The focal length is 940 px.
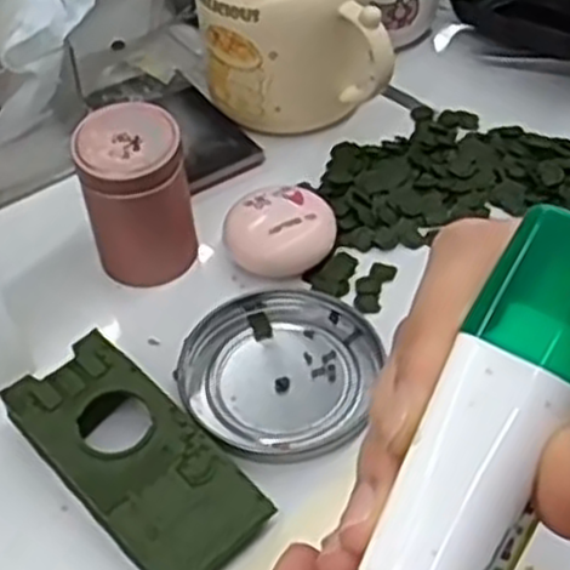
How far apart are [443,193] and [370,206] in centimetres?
3.6

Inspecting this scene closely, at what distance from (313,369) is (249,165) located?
0.429 ft

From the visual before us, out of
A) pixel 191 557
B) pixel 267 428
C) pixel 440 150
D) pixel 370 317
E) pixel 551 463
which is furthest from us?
pixel 440 150

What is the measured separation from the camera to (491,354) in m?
0.162

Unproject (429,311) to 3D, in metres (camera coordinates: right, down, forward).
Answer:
(0.028, 0.005, 0.181)

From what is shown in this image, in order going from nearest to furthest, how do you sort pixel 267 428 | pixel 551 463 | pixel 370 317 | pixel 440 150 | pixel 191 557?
1. pixel 551 463
2. pixel 191 557
3. pixel 267 428
4. pixel 370 317
5. pixel 440 150

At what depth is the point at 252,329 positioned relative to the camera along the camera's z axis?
39.3cm

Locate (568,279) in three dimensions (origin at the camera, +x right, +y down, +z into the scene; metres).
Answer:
(0.052, -0.001, 0.172)

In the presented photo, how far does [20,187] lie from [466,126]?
8.98 inches

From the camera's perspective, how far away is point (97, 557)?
327mm

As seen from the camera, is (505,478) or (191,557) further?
(191,557)

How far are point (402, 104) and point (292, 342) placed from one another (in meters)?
0.172

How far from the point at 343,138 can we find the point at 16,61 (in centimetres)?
16.3

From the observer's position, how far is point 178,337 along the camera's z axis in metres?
0.395

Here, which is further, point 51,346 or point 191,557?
point 51,346

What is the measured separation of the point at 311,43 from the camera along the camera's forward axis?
0.441m

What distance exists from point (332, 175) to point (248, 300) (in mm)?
85

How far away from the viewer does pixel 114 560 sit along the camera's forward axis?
0.325 meters

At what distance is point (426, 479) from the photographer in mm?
163

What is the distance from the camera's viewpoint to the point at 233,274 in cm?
41.6

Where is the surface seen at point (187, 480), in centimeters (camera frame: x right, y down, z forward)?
(-3.4, 6.8, 32.8)

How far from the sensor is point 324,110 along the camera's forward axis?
469mm
